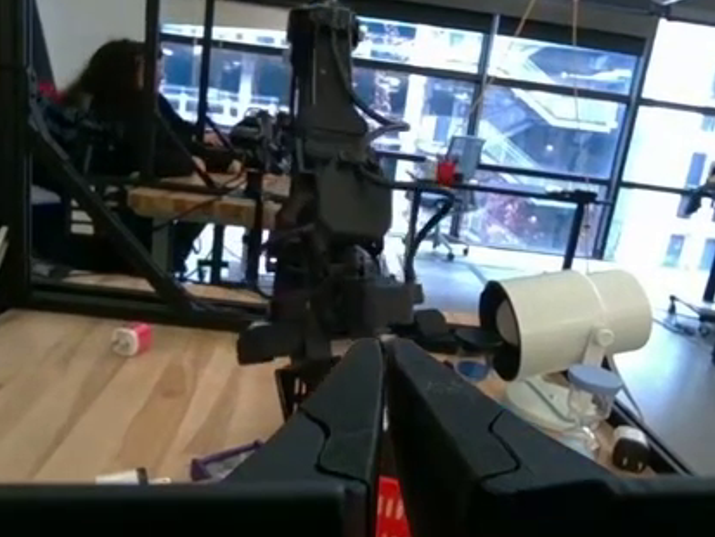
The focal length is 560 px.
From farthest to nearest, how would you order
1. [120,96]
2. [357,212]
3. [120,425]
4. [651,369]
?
[651,369], [120,96], [120,425], [357,212]

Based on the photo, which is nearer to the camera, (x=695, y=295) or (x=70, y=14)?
(x=70, y=14)

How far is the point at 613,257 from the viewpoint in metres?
4.262

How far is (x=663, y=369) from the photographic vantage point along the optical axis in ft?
10.085

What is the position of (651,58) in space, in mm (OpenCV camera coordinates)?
(2060, -1472, 3993)

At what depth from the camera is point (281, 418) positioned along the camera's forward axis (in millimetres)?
546

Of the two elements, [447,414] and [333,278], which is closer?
[447,414]

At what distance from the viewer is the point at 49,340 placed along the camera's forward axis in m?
0.637

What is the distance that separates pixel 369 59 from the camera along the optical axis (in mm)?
4029

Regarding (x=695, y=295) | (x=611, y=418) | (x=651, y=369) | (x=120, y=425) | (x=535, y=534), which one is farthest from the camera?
(x=695, y=295)

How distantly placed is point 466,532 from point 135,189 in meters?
1.773

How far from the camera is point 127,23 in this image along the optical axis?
3272 mm

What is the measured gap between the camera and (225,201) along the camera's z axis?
167.9 centimetres

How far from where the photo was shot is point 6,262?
695mm

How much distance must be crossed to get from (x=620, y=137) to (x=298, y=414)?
4573 mm

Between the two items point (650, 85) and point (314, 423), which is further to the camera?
point (650, 85)

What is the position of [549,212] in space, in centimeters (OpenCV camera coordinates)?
(142.0, -41.6, 421.9)

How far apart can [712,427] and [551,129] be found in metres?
2.373

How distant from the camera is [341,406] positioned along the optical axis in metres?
0.076

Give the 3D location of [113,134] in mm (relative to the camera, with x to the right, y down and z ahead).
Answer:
(-773, -424, 1762)

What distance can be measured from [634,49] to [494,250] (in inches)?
66.99

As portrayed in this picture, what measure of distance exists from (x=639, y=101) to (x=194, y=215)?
141.72 inches

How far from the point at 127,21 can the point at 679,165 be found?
12.585ft
